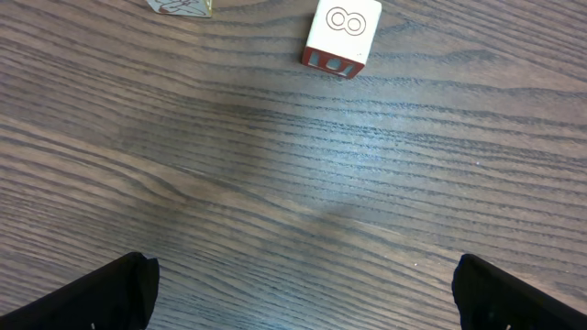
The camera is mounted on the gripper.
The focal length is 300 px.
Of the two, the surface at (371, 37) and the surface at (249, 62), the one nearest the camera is the surface at (371, 37).
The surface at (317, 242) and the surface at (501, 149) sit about 123 mm from each other.
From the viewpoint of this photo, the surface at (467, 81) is 175 mm away.
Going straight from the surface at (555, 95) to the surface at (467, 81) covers 56 mm.
